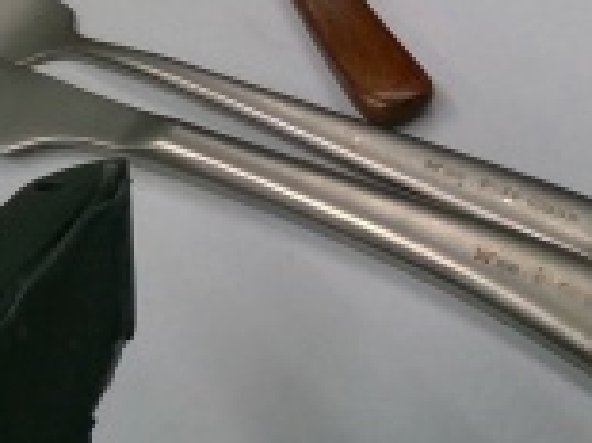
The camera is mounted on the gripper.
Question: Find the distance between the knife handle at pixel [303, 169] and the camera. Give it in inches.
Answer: The knife handle at pixel [303, 169] sits about 6.2 inches away.

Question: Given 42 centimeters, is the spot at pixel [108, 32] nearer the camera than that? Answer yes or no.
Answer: yes

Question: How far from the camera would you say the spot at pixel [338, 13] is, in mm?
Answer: Somewhere near 177 millimeters.

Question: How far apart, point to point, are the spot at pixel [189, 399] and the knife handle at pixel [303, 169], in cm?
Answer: roughly 4.7 centimeters

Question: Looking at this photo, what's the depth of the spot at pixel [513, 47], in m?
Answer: Depth: 0.171 meters.

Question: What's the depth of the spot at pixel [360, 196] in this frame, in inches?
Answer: Somewhere near 6.0 inches.

